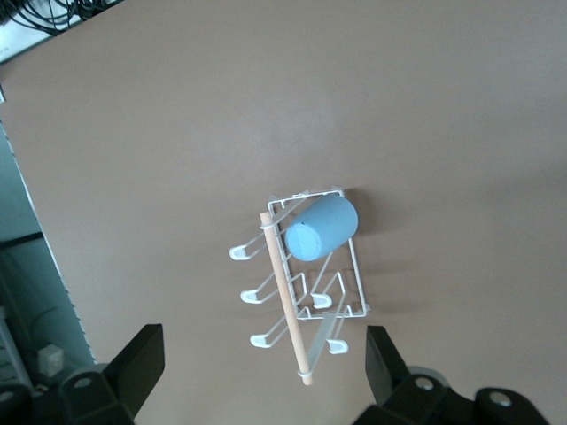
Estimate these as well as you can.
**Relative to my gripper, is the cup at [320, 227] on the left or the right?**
right

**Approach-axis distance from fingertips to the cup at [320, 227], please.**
27 centimetres

